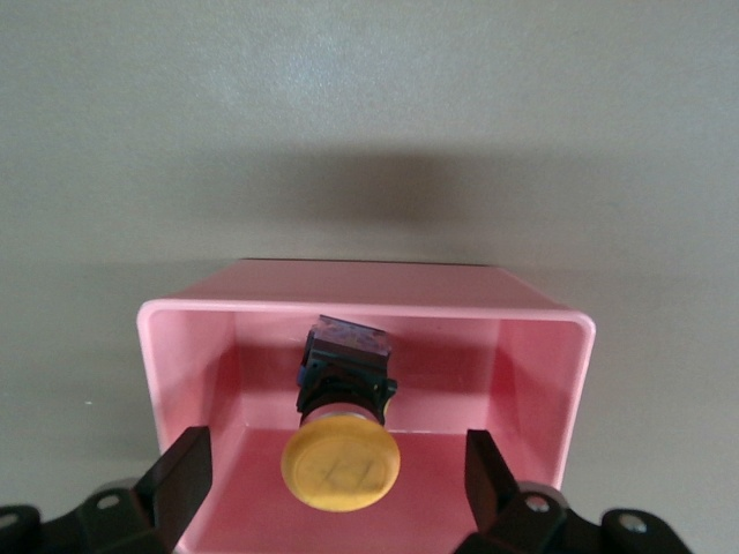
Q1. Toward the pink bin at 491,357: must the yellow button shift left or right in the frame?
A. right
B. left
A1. A

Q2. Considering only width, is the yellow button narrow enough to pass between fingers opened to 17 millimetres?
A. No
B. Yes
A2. A

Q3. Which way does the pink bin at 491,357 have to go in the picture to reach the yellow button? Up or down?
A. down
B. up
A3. A

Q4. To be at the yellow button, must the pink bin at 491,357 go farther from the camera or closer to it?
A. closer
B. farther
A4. A

